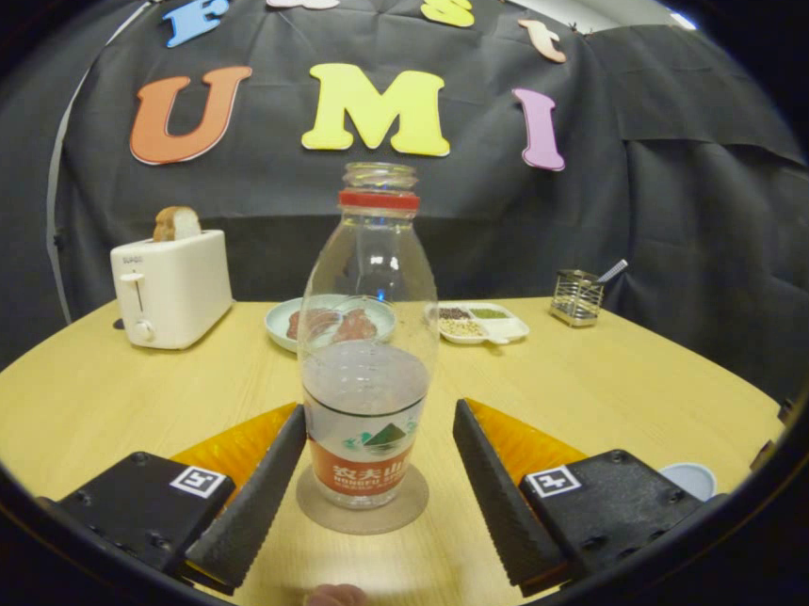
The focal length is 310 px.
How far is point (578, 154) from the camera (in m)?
0.733
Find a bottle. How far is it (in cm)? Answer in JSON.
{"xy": [368, 309], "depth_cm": 10.5}
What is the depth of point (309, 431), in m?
0.135
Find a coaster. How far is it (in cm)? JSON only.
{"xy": [377, 520], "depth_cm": 14.0}
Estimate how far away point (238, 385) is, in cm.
28.4
